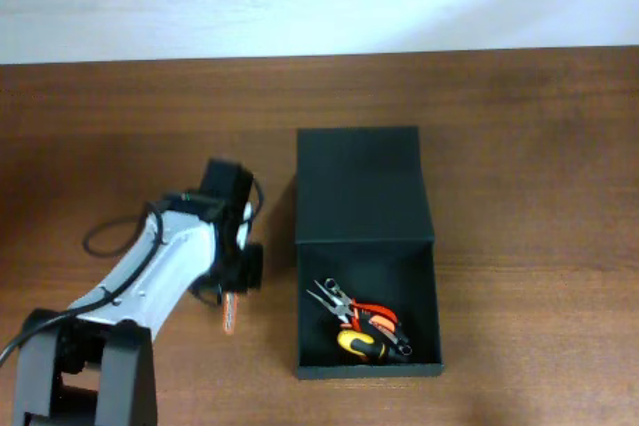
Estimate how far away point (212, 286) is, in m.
0.808
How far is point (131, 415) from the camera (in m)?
0.460
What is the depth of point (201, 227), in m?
0.607
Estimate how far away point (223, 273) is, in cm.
76.1
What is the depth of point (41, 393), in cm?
46.5
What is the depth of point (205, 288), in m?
0.808
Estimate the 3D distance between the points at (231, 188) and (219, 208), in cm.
8.8
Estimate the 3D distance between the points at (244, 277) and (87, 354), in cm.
32.8
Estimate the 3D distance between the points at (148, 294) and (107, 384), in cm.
8.4
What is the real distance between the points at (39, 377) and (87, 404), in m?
0.041
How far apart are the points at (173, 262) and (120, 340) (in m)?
0.116
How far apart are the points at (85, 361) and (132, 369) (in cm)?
7.0
